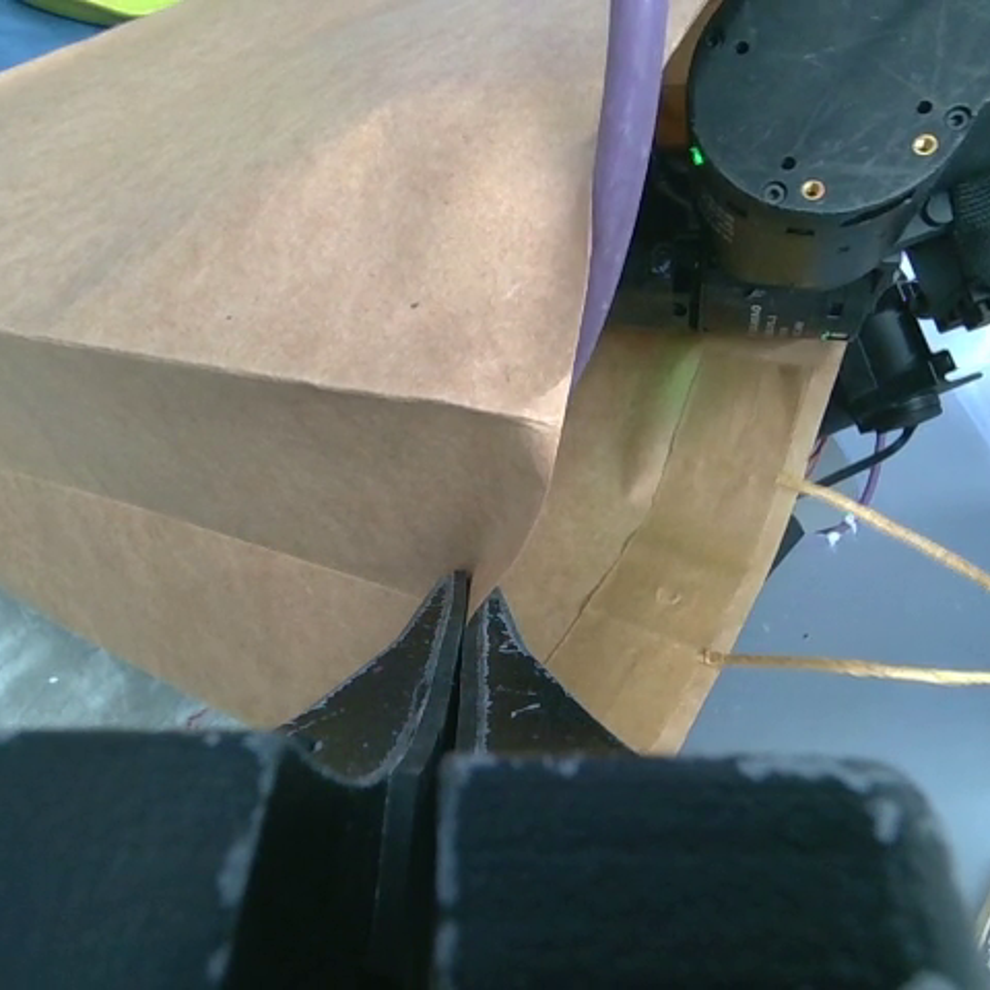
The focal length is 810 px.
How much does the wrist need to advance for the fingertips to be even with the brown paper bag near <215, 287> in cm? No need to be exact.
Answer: 5
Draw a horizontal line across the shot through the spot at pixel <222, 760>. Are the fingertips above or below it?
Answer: above
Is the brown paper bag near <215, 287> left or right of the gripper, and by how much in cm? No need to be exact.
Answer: left by 5
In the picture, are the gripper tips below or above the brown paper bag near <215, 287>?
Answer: below
